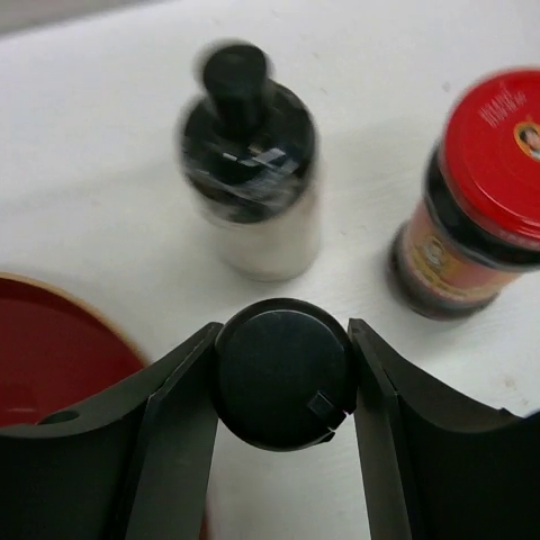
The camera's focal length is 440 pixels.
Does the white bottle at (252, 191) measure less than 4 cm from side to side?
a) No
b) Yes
a)
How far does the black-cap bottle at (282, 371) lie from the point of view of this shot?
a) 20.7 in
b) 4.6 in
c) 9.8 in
b)
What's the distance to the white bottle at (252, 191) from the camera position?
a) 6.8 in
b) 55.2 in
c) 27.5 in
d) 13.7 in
a)
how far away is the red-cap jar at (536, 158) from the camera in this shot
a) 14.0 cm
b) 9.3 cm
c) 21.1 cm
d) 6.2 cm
a)
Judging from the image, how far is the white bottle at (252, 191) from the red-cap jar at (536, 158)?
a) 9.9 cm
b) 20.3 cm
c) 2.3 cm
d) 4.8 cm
a)
